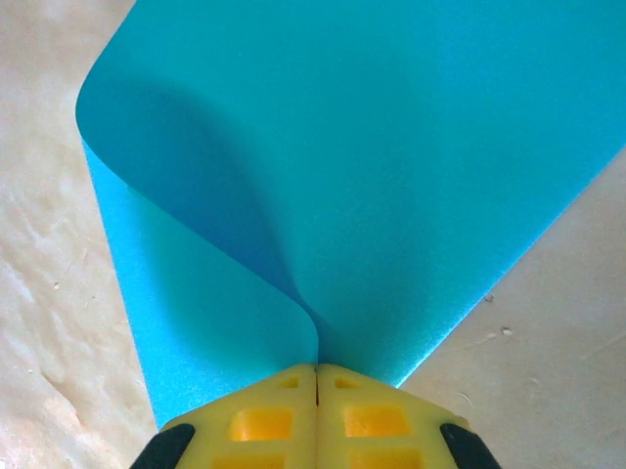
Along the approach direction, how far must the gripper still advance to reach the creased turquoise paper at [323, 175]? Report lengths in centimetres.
Only counting the approach direction, the creased turquoise paper is forward of the fingertip plane by 1.1 cm.
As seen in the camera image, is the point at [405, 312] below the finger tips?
No.
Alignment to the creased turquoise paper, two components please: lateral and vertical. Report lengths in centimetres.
Relative to where the gripper currently aims, the creased turquoise paper lies 0.2 cm to the right and 4.9 cm up.
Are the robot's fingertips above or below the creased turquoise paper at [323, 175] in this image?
The robot's fingertips appear below the creased turquoise paper at [323, 175] in the image.
